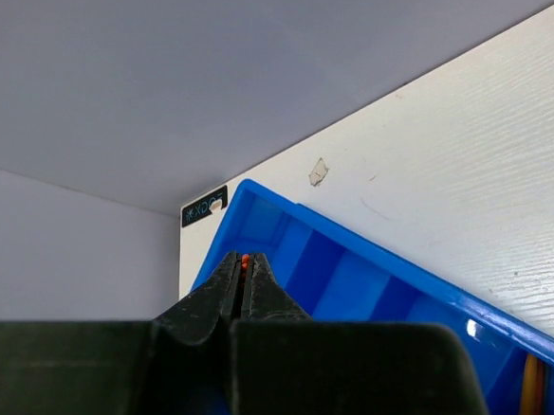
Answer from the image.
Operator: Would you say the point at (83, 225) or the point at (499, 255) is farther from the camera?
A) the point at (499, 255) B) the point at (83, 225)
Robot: B
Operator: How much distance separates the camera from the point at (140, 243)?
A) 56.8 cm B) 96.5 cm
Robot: A
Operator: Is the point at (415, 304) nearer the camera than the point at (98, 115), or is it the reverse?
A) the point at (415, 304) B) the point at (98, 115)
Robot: A
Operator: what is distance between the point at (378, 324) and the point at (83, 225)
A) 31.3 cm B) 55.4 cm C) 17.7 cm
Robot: B
